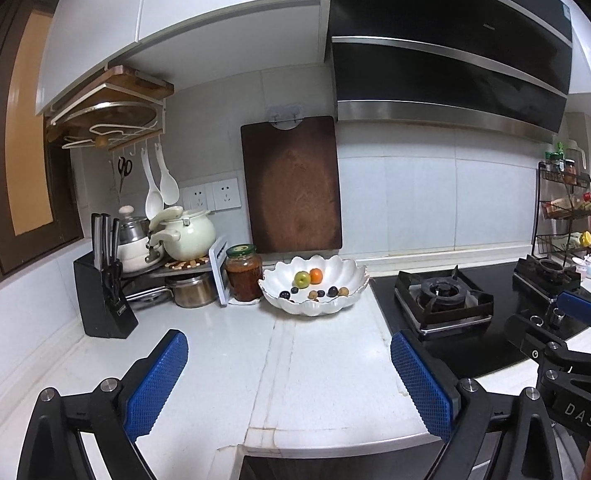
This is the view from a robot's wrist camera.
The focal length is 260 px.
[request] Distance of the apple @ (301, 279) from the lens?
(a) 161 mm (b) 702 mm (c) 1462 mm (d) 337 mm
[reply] b
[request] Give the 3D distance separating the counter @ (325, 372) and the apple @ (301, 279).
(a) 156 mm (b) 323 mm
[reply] b
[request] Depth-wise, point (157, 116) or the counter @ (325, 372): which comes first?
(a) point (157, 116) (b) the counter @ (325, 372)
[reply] b
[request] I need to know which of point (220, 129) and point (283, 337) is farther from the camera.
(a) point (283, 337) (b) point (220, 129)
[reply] b
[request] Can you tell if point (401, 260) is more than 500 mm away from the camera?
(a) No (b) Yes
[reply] b
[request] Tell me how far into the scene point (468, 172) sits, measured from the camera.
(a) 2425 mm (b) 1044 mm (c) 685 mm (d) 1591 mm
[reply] c
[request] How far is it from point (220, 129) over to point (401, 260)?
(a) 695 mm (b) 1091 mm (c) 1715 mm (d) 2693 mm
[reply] a
